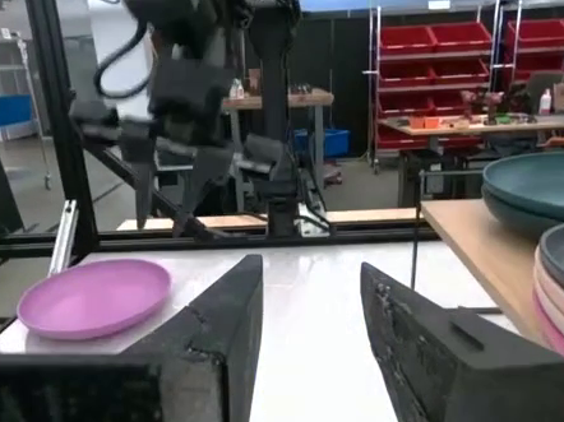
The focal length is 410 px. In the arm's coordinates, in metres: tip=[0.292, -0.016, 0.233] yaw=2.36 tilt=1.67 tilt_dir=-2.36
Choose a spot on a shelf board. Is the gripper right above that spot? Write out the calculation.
Shelf board: pixel (456, 227)
Spot straight below the gripper: below the image
Offset right in the image ≈ 0.161 m
Offset up in the image ≈ 0.264 m
Image right, in the arm's axes = (cos(yaw), sin(yaw)) = (cos(2.36), sin(2.36)) = (-0.710, 0.704)
Image up, in the arm's axes = (-sin(yaw), cos(yaw)) = (-0.704, -0.710)
Move = offset right · image right + offset up · image up = 0.161 · (-0.710, 0.704) + 0.264 · (-0.704, -0.710) = (-0.300, -0.074) m
Target = tip + move = (0.292, -0.016) + (-0.300, -0.074) = (-0.008, -0.090) m
Distance to move = √((-0.300)² + (-0.074)²) = 0.309 m
Lined up (within 0.02 m)? 0.309 ≥ 0.02, so no
